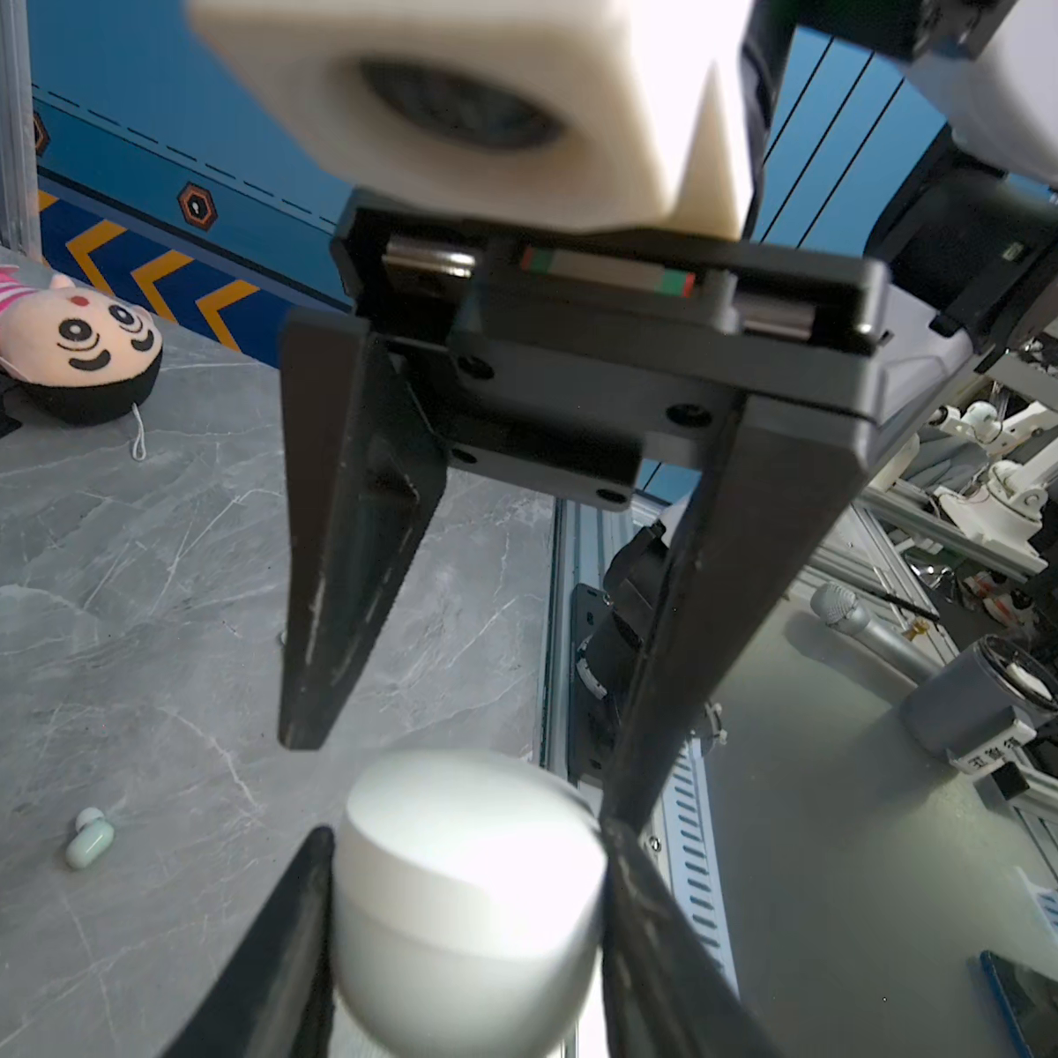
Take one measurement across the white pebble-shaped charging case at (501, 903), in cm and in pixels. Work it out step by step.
Physical size ≈ 3.5 cm
Edge pixels: (334, 902), (601, 905)
Apparent size = √((601 - 334)² + (905 - 902)²) = 267 px
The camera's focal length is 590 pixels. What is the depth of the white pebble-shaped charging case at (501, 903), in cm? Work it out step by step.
Depth = focal length × physical size / apparent size = 590 × 3.5 / 267 = 7.7 cm
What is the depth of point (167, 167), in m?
0.658
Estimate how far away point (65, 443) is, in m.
0.491
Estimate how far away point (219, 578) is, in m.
0.451
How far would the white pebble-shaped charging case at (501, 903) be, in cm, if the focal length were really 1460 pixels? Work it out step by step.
Depth = focal length × physical size / apparent size = 1460 × 3.5 / 267 = 19.1 cm
